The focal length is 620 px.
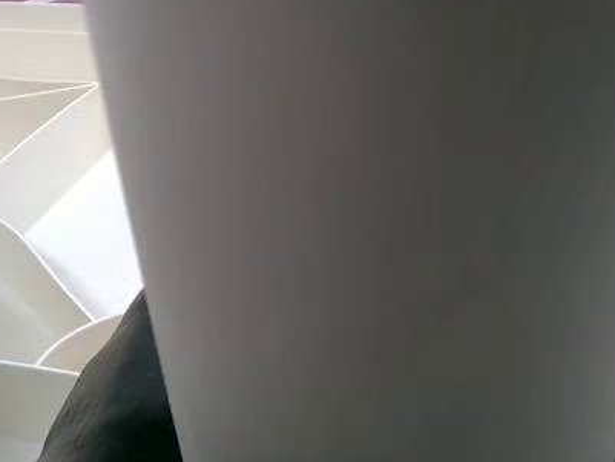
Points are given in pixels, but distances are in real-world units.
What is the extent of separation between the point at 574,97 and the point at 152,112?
3.5 cm

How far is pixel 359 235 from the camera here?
5.3 centimetres

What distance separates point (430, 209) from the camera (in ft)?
0.17

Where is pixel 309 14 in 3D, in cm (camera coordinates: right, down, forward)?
(0.0, -1.6, 4.5)

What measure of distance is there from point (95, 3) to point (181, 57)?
0.01 meters

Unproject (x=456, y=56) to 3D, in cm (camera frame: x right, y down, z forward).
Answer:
(1.1, -1.3, 4.6)

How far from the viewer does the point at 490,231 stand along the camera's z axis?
5.2cm

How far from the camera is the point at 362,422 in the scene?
0.209 ft

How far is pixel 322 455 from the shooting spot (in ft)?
0.22

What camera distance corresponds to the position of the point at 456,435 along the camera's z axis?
2.50 inches

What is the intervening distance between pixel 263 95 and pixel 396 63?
0.035 ft

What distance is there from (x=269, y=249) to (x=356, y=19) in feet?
0.07

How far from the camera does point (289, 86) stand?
0.05m

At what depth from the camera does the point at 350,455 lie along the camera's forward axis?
66mm

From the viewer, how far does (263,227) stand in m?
0.05

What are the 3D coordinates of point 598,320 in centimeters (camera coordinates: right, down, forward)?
(2.7, 0.8, 5.8)

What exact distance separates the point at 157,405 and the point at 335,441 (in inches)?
0.79
